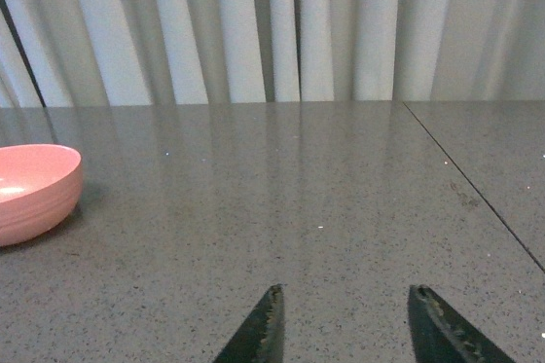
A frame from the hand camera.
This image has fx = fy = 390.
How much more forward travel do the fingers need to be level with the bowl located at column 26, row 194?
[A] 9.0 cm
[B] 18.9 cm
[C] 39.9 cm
[B] 18.9 cm
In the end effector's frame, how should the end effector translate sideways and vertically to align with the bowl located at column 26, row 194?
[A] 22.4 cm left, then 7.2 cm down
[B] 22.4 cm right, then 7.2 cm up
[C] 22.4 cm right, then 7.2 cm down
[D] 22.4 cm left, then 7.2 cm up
[A] 22.4 cm left, then 7.2 cm down
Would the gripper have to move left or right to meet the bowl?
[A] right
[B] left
[B] left
